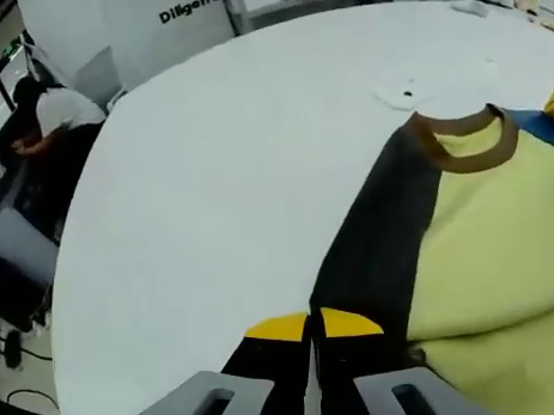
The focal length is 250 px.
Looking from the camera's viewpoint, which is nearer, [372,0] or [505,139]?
[505,139]

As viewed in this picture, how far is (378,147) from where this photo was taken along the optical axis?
0.196 m

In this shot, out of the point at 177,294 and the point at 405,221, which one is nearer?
the point at 405,221

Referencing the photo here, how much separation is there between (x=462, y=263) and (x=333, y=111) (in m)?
0.195

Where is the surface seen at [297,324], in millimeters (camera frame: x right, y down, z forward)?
(7, 47, 95)

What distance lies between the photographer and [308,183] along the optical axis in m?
0.193

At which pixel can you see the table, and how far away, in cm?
[231,175], 22.5 cm

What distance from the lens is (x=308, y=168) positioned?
20.3cm

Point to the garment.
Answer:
(518, 235)

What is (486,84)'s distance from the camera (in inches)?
8.49

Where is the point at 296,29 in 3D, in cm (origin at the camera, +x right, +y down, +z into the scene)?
(3.4, -44.4, 52.1)

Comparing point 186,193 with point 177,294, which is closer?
point 177,294

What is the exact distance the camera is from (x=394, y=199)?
0.458ft

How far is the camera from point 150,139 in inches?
13.09

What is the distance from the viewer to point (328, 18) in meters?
0.548

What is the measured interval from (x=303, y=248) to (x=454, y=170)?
0.118m

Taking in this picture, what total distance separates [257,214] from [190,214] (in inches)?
2.50

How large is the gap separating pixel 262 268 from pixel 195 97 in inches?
13.14

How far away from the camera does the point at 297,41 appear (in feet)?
1.456
